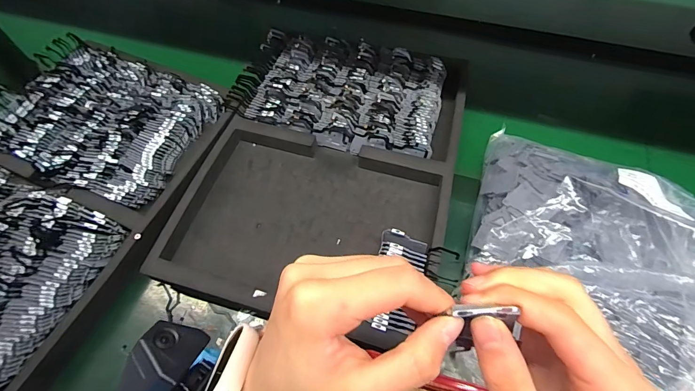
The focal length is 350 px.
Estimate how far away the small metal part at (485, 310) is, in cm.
14.4
